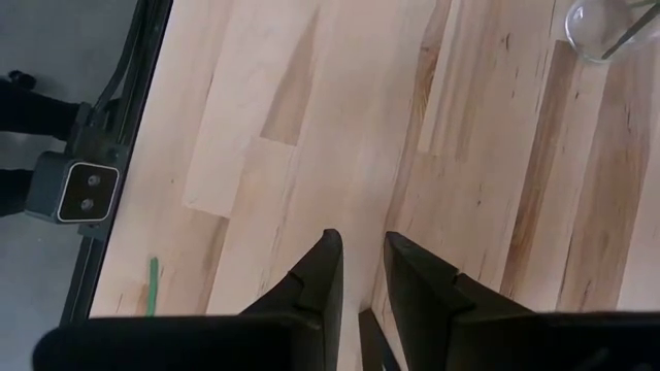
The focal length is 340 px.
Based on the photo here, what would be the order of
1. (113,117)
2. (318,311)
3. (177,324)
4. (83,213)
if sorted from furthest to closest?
(113,117), (83,213), (318,311), (177,324)

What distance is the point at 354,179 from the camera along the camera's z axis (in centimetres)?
26.6

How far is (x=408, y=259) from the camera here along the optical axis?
8.2cm

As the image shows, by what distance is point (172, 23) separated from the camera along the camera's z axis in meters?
0.28

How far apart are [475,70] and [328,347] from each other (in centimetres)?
26.1

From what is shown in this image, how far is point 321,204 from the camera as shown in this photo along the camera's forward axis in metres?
0.27

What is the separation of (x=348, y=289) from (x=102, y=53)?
1285mm

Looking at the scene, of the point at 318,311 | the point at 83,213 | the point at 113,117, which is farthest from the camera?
the point at 113,117

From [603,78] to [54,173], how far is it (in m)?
0.41

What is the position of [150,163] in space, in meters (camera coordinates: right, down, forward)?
(-0.154, -0.019, 0.274)

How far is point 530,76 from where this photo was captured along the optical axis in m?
0.26

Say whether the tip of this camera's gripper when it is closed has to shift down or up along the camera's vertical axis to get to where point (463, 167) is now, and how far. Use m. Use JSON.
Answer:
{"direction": "up", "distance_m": 0.034}

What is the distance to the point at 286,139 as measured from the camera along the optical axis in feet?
0.89

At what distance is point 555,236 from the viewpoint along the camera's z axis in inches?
10.11

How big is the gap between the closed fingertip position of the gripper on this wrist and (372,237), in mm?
156

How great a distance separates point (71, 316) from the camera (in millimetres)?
269

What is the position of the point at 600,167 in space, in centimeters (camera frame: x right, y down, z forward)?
(20.6, -1.5, 25.8)

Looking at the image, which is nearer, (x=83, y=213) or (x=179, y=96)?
(x=83, y=213)

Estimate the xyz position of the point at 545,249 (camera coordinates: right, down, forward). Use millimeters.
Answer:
(162, 49, 257)

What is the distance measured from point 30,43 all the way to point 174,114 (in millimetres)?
1305

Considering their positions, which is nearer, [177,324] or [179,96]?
[177,324]

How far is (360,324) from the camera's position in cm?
26.0

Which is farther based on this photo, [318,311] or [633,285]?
[633,285]

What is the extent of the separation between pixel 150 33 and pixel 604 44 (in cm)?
37.2

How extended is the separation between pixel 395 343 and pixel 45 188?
271 millimetres

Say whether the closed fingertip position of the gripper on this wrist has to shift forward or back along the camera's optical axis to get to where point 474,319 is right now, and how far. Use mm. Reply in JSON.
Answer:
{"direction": "back", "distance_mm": 56}

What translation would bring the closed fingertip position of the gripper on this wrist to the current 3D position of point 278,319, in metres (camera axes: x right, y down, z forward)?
(-0.017, -0.005, -0.074)
